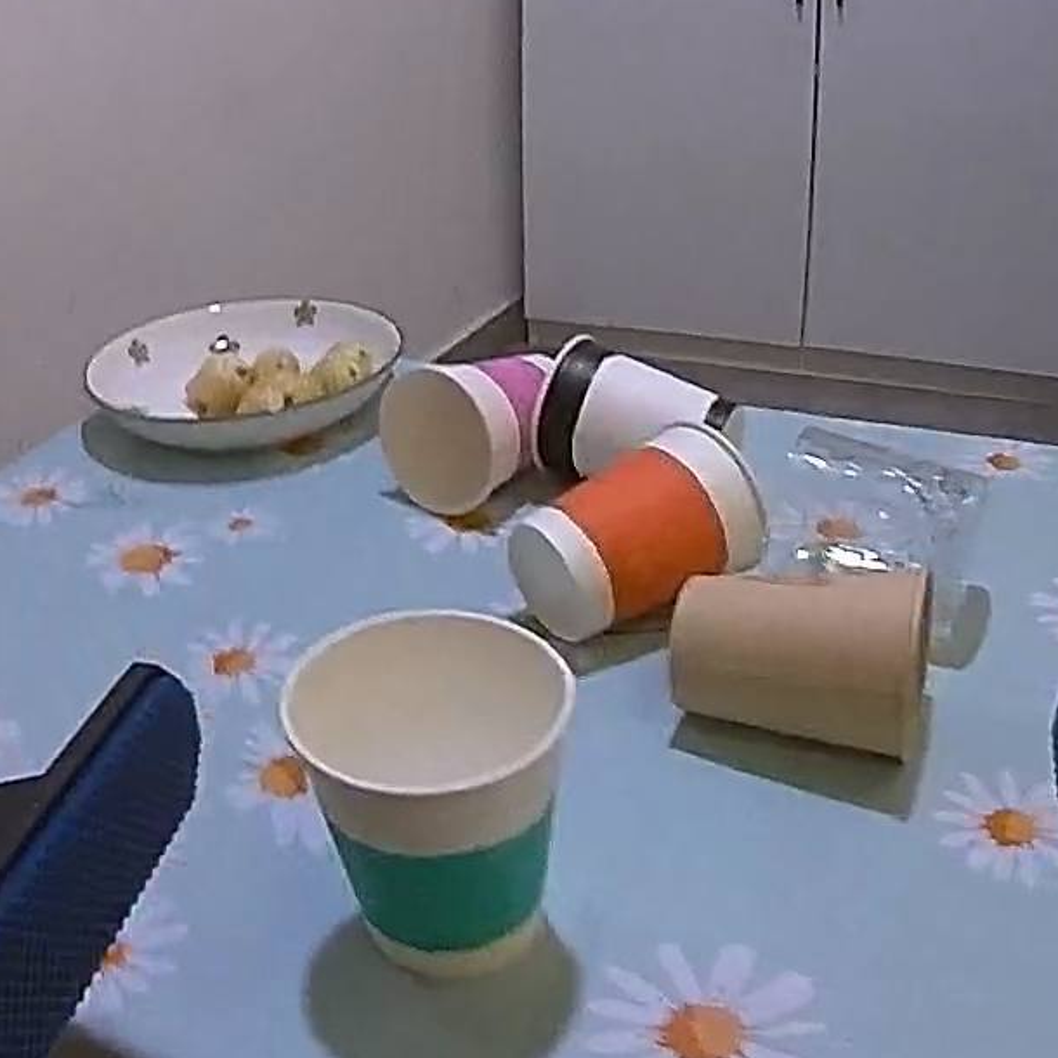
Which side of the tan cup @ [828, 659] is the inner side, facing the teal-banded paper cup @ [424, 722], in the image, right or left? Left
If the image were flipped left-to-right, on which side of the teal-banded paper cup @ [424, 722] would the tan cup @ [828, 659] be, right or left? Left
